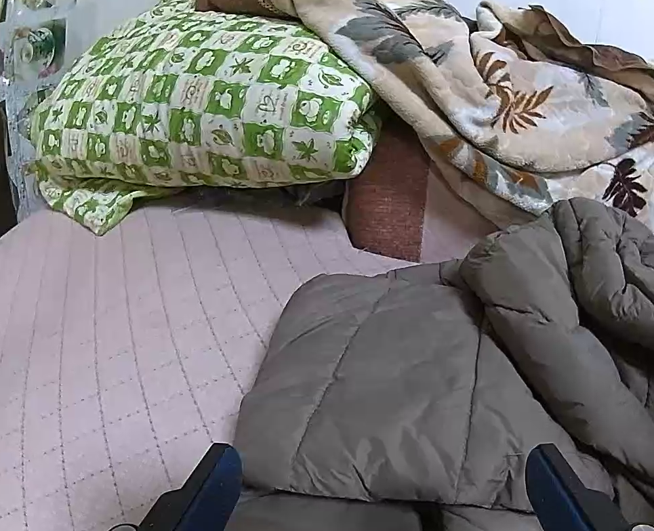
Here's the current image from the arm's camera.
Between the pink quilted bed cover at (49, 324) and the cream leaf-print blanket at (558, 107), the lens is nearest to the pink quilted bed cover.
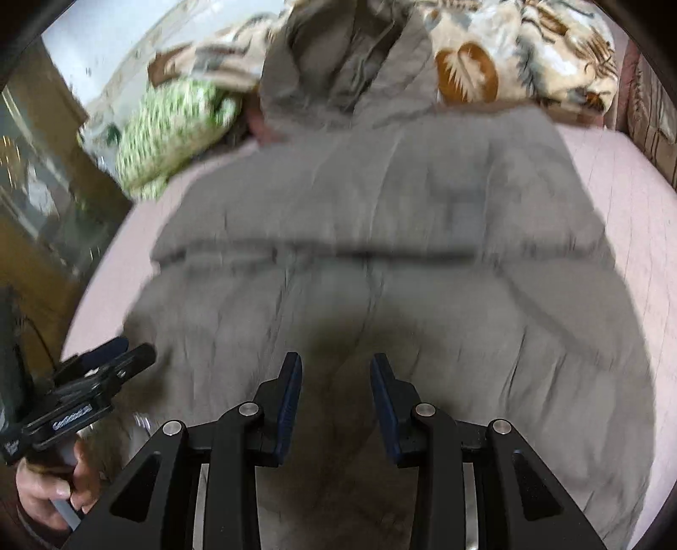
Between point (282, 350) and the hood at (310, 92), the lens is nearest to point (282, 350).
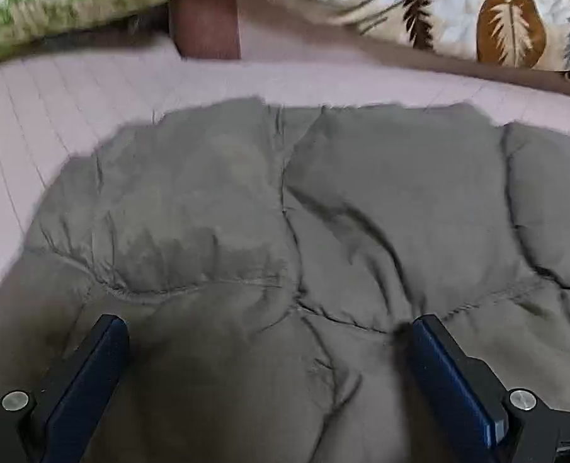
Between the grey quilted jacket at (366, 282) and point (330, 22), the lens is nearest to the grey quilted jacket at (366, 282).
